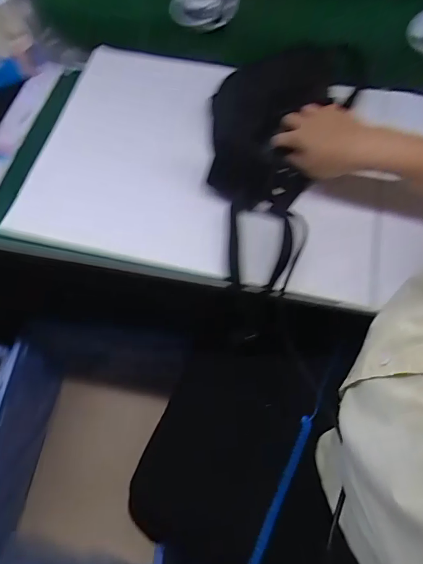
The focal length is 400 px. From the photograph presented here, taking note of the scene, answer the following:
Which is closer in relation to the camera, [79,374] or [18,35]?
[18,35]

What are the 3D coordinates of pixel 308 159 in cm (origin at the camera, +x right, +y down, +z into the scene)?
(12.4, -15.7, 51.0)

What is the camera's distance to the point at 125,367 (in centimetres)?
116.9

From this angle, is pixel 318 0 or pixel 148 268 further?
pixel 318 0

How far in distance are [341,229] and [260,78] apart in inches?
9.45

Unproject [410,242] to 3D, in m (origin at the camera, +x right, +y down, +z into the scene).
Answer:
(0.248, -0.050, 0.495)

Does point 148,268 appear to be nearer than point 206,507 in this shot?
Yes

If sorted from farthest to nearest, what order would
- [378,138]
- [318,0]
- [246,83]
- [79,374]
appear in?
[79,374] → [318,0] → [246,83] → [378,138]

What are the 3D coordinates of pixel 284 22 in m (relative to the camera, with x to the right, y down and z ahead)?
(0.127, -0.453, 0.695)

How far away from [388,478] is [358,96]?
0.518 meters

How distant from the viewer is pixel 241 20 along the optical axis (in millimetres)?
613

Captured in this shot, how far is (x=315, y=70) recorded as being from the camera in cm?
57.0

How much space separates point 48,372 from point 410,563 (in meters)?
1.079

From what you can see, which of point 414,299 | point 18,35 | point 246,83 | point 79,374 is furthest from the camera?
point 79,374

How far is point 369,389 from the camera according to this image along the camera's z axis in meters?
0.308

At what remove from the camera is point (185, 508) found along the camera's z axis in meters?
0.636

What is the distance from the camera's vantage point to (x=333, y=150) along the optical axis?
19.65 inches

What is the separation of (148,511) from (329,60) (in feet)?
2.415

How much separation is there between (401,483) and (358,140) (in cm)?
39.6

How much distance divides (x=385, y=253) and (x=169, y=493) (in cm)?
49.7

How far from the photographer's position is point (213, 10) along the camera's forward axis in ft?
2.024

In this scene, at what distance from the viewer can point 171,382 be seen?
1.184 m

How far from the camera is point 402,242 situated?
1.630 feet
